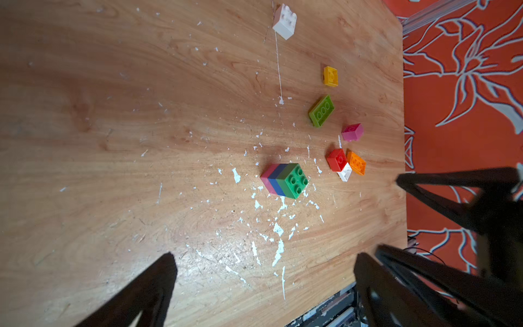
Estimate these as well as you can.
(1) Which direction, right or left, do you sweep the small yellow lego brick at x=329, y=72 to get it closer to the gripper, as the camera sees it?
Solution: left
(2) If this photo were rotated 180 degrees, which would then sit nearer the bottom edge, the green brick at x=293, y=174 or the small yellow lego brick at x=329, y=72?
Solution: the small yellow lego brick
